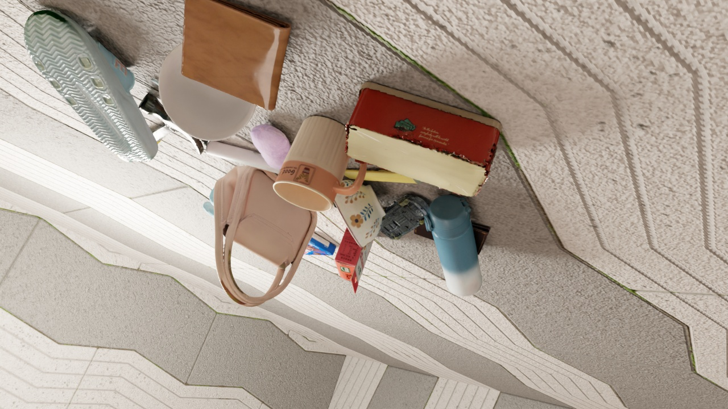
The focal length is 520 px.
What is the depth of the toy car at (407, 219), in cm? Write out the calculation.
Endpoints: (380, 231), (428, 201)
Real span ≈ 9.3 cm
Apparent span = √((428 - 380)² + (231 - 201)²) = 57 px
Distance = focal length × real span / apparent span = 520 × 9.3 / 57 = 84.8 cm
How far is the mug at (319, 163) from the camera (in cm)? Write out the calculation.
Endpoints: (342, 124), (302, 208)
Real span ≈ 12.6 cm
Apparent span = √((342 - 302)² + (208 - 124)²) = 93 px
Distance = focal length × real span / apparent span = 520 × 12.6 / 93 = 70.5 cm
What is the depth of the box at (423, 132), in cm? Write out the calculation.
Endpoints: (351, 115), (492, 162)
Real span ≈ 17.3 cm
Apparent span = √((492 - 351)² + (162 - 115)²) = 149 px
Distance = focal length × real span / apparent span = 520 × 17.3 / 149 = 60.4 cm
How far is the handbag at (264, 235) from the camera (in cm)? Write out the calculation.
Endpoints: (254, 167), (254, 306)
Real span ≈ 24.6 cm
Apparent span = 306 - 167 = 139 px
Distance = focal length × real span / apparent span = 520 × 24.6 / 139 = 92.0 cm
